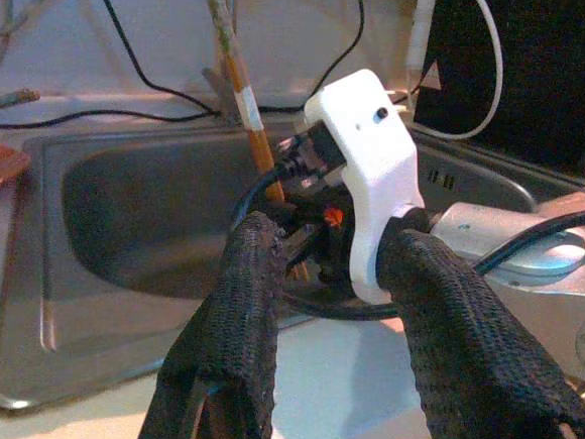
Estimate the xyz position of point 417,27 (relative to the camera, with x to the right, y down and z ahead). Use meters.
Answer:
(0.192, -0.295, 0.619)

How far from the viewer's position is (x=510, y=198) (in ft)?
1.474

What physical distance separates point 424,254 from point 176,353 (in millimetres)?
52

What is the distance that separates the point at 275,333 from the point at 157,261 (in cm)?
47.8

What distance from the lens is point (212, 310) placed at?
0.068m

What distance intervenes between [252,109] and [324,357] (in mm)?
136

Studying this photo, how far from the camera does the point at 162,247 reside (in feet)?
1.765

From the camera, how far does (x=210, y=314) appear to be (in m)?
0.068

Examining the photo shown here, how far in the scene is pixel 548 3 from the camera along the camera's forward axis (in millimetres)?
453

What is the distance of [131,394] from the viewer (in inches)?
6.32

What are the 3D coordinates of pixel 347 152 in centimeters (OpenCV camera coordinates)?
(2.4, -2.8, 17.3)

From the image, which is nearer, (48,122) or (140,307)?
(140,307)

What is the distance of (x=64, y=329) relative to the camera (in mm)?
190

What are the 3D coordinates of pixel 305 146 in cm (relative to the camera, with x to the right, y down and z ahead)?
(0.5, -3.1, 17.6)

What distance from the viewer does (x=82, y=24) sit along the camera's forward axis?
47.5 centimetres

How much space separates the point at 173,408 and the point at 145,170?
1.556 feet

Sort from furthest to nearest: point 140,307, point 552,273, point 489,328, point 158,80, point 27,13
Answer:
point 158,80
point 27,13
point 140,307
point 552,273
point 489,328

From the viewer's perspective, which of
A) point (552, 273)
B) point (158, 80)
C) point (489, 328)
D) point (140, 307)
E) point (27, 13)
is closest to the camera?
point (489, 328)

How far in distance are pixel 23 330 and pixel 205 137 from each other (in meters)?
0.379

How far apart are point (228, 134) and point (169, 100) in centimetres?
9.7

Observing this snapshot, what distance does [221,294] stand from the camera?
0.071 meters

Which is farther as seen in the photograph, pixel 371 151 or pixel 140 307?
pixel 140 307

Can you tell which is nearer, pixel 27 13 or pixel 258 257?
pixel 258 257
